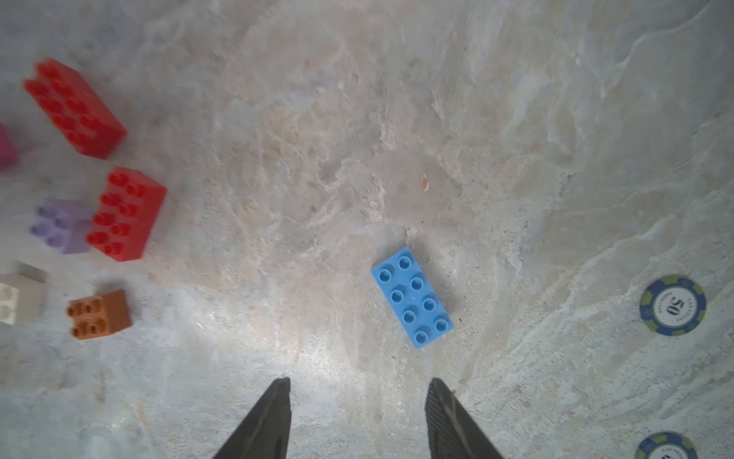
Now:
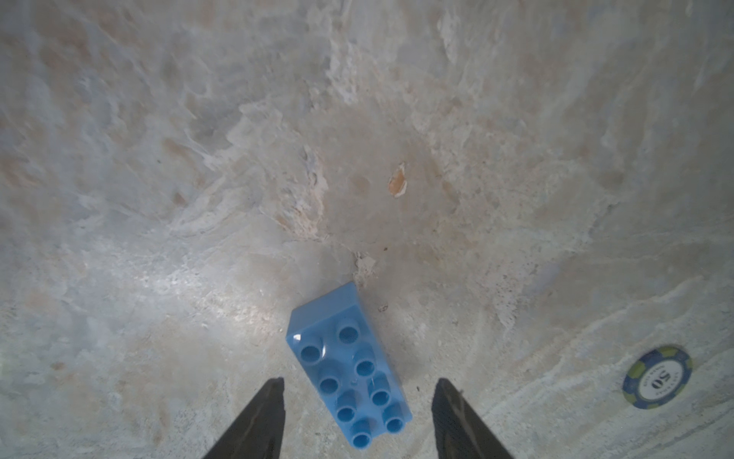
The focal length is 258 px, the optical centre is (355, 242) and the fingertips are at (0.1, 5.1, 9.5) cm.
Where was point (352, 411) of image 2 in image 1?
[412, 315]
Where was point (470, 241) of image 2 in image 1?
[475, 211]
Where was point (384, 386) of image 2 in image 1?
[431, 298]
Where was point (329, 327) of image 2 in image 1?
[393, 261]
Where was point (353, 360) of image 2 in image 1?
[409, 280]
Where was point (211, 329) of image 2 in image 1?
[327, 281]
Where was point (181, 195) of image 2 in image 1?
[314, 207]
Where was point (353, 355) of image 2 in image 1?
[409, 279]
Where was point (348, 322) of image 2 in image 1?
[404, 256]
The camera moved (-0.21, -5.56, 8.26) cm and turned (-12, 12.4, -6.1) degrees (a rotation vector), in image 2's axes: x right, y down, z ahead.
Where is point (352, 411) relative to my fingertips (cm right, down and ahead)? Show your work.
Same point in image 1: (412, 315)
Lens distortion: small
Without the rotation = (412, 315) rotated by (12, -12.4, 6.1) degrees = (349, 261)
Parallax in y = 261 − 411 = -150 px
Pixels from centre = 261 − 242 = 19 px
Depth = (focal length × move down − pixels from centre × move ahead) / parallax = (258 × (-5.56) − 19 × 8.26) / (-150) = (-1434.48 − 156.94) / (-150) = -1591.42 / (-150) = 10.6 cm
Right of the camera ≈ -0.1 cm
Down from the camera ≈ 6.4 cm
From the fingertips = (right, down, depth) − fingertips = (-0.1, 6.4, 10.6) − (0.1, 5.1, 9.5) = (-0.2, 1.3, 1.1) cm
Between the fingers? maybe
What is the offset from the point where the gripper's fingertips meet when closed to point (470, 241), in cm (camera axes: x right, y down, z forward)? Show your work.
Same point in image 1: (475, 211)
Lens distortion: small
Without the rotation = (475, 211) rotated by (12, -12.4, 6.1) degrees = (421, 168)
Parallax in y = 168 − 241 = -73 px
Pixels from centre = 168 − 242 = -74 px
Depth = (focal length × move down − pixels from centre × move ahead) / parallax = (258 × (-5.56) − (-74) × 8.26) / (-73) = (-1434.48 − (-611.24)) / (-73) = -823.24 / (-73) = 11.3 cm
Right of the camera = (x − centre x) × depth / focal length = (470 − 355) × 11.3 / 258 = 5.0 cm
Down from the camera = (y − centre y) × depth / focal length = (241 − 242) × 11.3 / 258 = 0.0 cm
From the fingertips = (right, down, depth) − fingertips = (5.0, 0.0, 11.3) − (0.1, 5.1, 9.5) = (4.9, -5.1, 1.8) cm
Between the fingers? no
